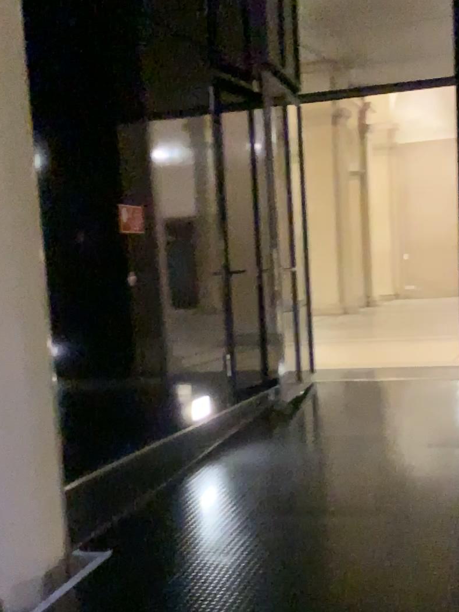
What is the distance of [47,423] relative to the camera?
4224 millimetres

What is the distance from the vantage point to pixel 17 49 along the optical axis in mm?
4206

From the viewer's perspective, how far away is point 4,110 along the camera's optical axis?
4179 mm

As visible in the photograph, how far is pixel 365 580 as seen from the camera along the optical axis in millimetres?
3742

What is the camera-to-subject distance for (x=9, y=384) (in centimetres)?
419

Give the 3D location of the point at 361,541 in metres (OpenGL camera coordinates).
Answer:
(0.61, -1.09, -4.20)

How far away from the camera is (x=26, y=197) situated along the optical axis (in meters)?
4.23

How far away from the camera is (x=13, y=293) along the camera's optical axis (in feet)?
13.7

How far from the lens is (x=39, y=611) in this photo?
3.91m

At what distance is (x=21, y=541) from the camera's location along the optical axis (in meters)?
4.18
